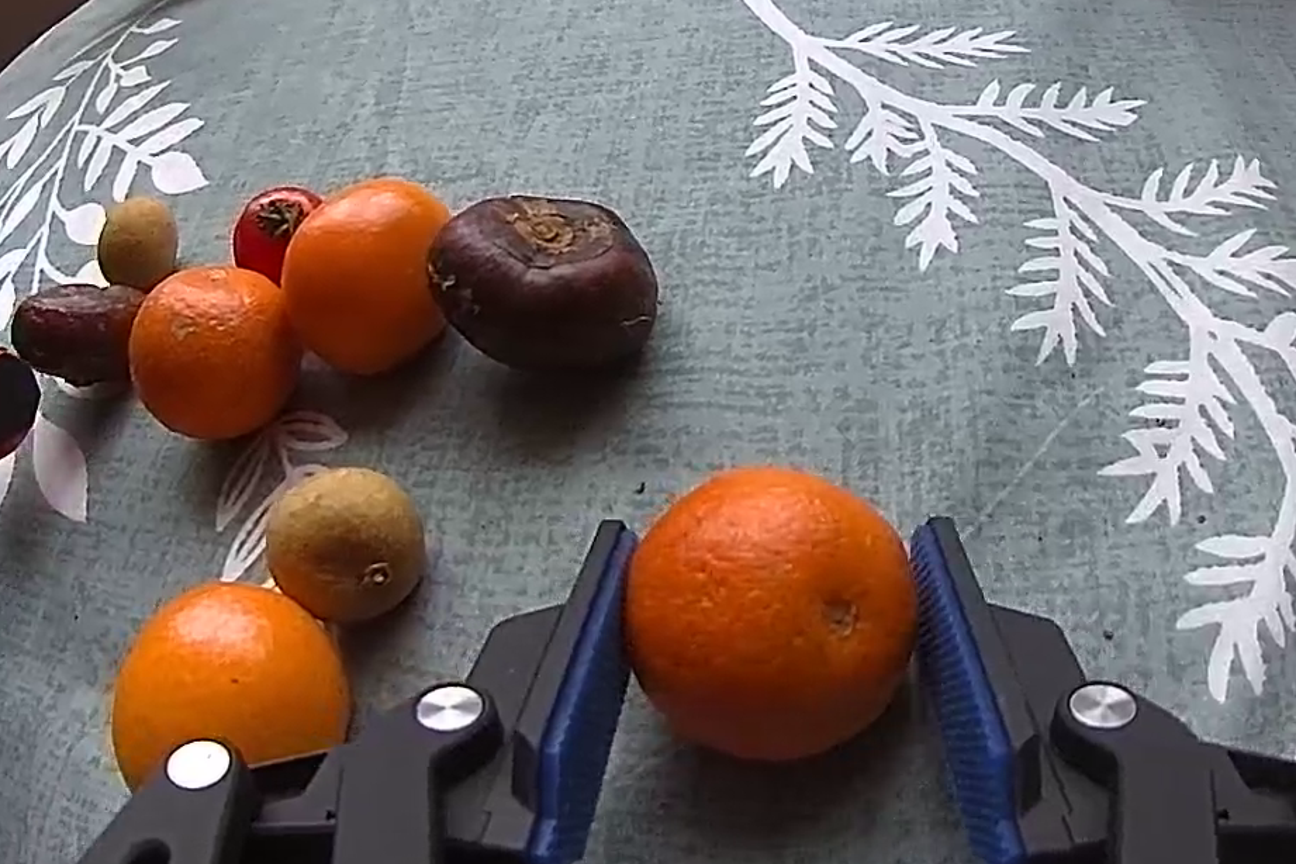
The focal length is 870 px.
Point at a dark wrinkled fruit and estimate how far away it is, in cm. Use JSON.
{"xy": [545, 286], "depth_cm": 14.7}
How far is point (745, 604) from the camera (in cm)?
9.8
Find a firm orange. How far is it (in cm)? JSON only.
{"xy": [358, 291], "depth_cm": 15.5}
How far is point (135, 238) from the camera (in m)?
0.19
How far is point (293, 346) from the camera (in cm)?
16.2
